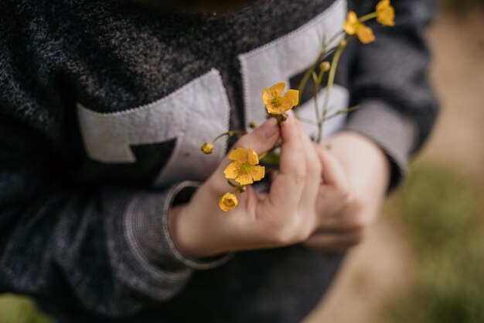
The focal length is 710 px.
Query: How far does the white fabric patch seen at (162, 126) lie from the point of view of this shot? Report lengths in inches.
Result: 15.9 in
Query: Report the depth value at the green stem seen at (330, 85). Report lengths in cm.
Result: 42.8 cm
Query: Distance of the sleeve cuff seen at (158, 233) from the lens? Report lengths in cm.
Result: 43.9 cm
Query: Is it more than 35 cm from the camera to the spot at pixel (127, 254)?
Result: yep
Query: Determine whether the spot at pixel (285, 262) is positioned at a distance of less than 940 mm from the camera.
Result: yep
